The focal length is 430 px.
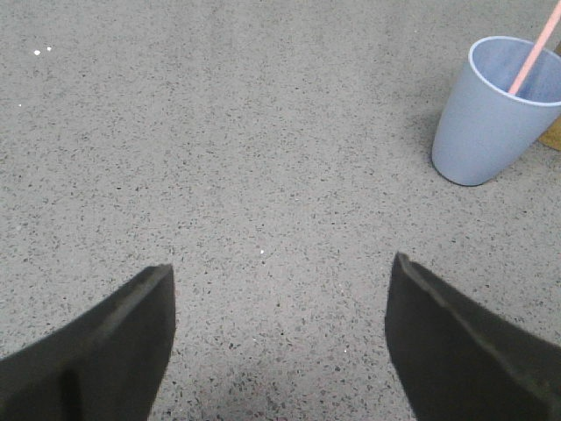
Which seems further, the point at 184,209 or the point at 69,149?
the point at 69,149

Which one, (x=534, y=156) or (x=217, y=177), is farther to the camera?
(x=534, y=156)

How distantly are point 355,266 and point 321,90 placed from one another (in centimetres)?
19.7

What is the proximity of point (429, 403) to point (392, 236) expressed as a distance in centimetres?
25.2

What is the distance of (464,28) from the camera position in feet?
1.756

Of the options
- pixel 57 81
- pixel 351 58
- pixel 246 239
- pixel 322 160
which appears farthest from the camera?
pixel 351 58

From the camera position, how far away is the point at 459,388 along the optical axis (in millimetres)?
81

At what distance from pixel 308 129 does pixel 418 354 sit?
319mm

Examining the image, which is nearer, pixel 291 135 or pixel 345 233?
pixel 345 233

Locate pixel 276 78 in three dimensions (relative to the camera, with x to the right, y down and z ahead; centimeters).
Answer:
(-0.5, -11.5, 44.0)

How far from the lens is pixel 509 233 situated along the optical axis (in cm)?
35.0

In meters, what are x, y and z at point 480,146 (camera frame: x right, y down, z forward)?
(0.152, -0.034, 0.329)

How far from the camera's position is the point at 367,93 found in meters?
0.441

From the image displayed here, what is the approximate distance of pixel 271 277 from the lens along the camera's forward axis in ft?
1.002

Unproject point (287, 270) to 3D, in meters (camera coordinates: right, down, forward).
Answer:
(0.004, 0.057, 0.310)

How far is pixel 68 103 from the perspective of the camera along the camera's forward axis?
1.274 feet

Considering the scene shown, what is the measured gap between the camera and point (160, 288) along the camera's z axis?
10.0cm

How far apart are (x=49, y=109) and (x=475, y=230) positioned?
0.377 m

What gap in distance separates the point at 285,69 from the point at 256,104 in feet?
0.211

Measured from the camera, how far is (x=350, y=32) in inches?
19.89

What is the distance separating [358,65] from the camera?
46.8cm

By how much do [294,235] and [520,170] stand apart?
225mm

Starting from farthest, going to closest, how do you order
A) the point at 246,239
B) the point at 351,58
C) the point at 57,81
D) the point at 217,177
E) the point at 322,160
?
the point at 351,58, the point at 57,81, the point at 322,160, the point at 217,177, the point at 246,239
